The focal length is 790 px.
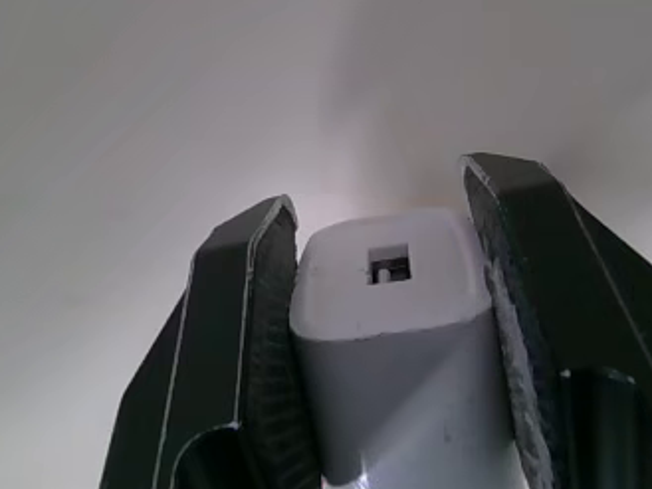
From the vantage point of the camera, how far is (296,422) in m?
0.078

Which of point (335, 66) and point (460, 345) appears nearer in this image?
point (460, 345)

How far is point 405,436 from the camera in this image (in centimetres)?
8.0

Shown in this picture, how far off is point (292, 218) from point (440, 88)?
31 millimetres

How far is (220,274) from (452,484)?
0.032 meters

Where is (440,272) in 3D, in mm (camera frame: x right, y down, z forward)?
(12, 3, 81)

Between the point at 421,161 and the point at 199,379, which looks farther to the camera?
the point at 421,161

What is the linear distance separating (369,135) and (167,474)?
0.062m

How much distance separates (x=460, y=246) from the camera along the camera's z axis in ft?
0.272

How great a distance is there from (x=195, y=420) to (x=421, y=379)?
24 mm

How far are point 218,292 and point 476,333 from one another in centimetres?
2.5

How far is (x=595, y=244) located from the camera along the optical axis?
72 mm

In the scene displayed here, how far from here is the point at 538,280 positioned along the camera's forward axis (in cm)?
7.0

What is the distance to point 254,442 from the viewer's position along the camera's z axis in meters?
0.065

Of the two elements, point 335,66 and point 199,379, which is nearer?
point 199,379

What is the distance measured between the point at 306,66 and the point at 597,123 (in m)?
0.041

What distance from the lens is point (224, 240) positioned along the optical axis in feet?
0.276

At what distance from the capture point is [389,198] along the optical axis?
0.379 feet

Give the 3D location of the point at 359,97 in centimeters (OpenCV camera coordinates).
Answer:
(0.5, -2.1, 10.9)

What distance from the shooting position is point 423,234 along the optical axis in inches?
3.33

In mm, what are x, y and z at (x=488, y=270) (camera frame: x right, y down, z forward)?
(17, 3, 81)
